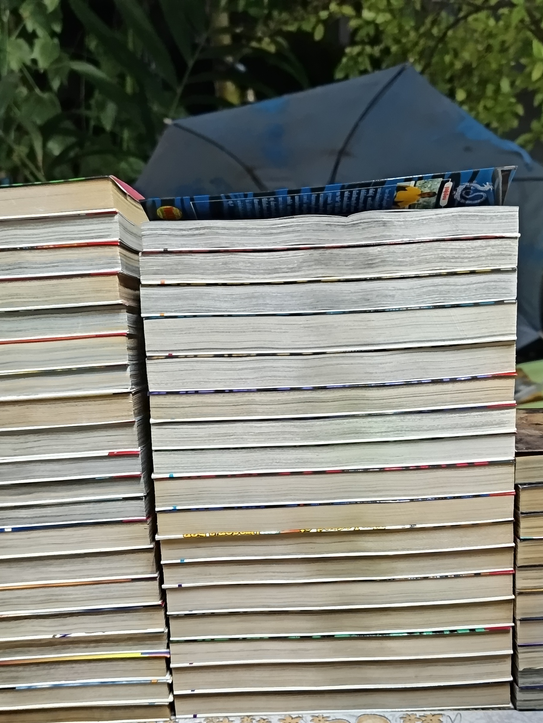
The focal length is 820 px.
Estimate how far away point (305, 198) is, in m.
0.44
